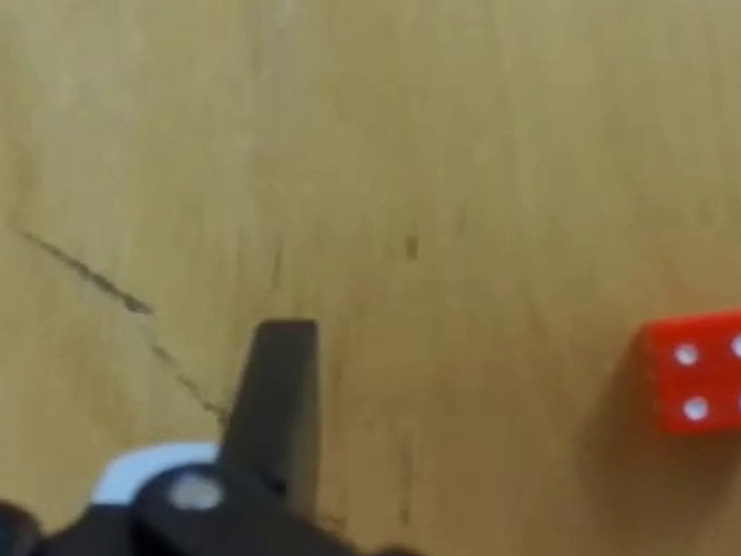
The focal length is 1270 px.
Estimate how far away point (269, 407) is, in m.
0.132
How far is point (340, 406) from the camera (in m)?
0.178
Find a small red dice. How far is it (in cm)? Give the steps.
Pixel: (714, 368)
Opposite edges: (704, 313), (724, 430)
Span in the image = sqrt((724 - 704)**2 + (430 - 313)**2) = 119 px
True span ~ 1.5 cm
Depth = focal length * true span / span in the image = 1270 * 1.5 / 119 = 16.0 cm
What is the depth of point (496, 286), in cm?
17.8
